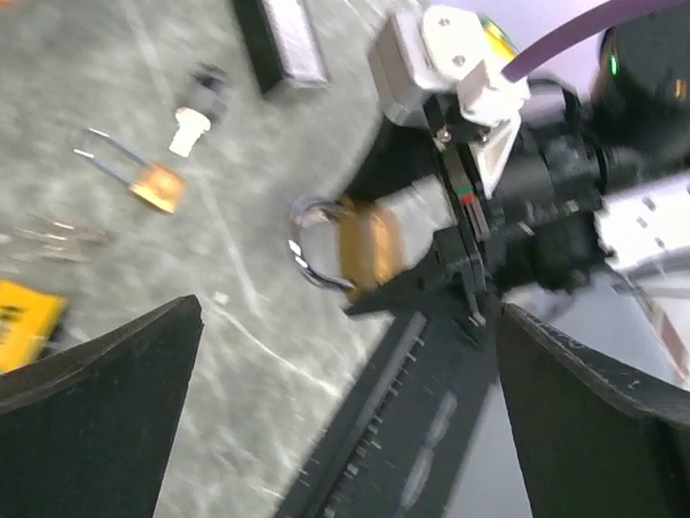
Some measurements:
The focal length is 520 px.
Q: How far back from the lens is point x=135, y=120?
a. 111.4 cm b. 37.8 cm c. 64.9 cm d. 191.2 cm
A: b
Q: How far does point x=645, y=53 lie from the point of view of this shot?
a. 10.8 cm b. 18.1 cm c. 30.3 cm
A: b
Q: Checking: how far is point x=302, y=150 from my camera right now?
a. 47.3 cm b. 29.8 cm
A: a
